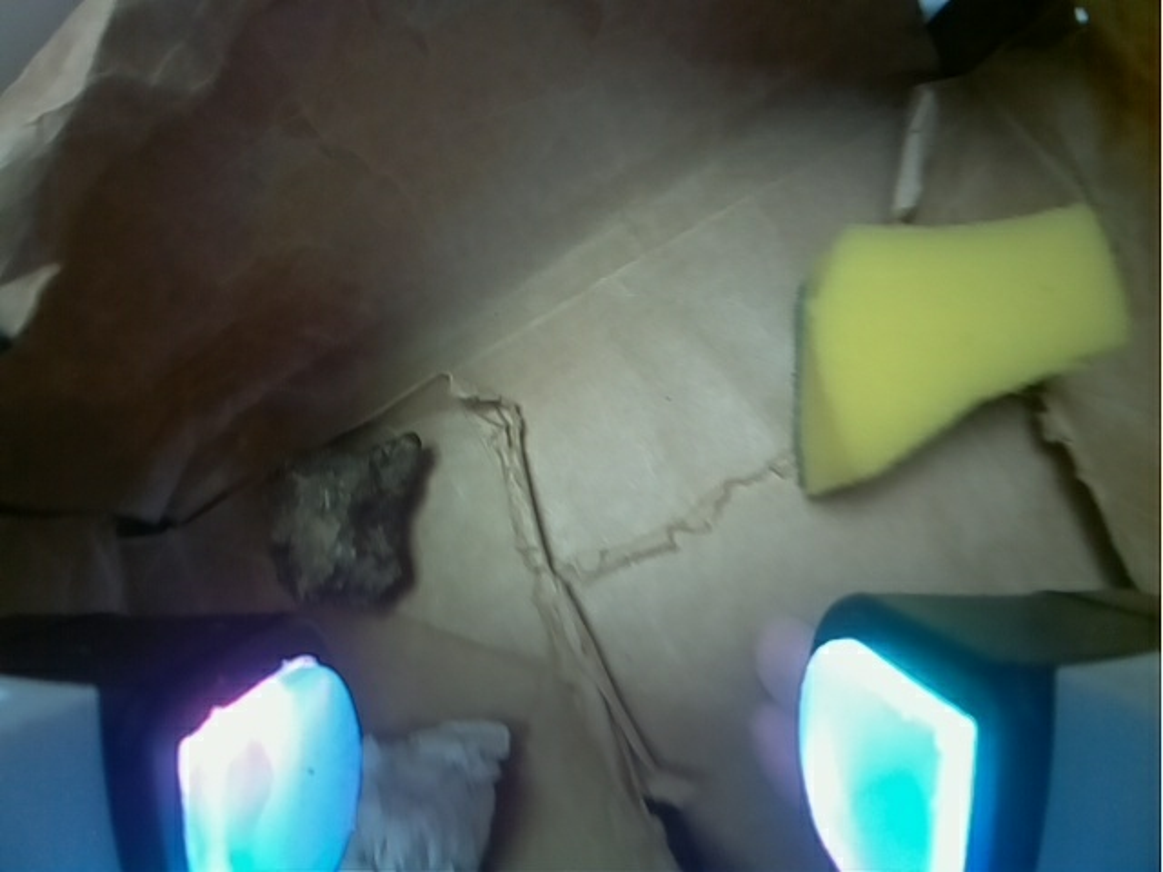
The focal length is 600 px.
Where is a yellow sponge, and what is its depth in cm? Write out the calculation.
Location: (927, 322)
Endpoints: (883, 228), (977, 404)
Apparent size = √((977 − 883)² + (404 − 228)²) = 200 px
Actual size ≈ 3.4 cm
Distance from the camera = focal length × actual size / apparent size = 600 × 3.4 / 200 = 10.2 cm
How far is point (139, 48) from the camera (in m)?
0.066
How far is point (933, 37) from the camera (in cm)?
13.6
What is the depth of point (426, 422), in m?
0.148
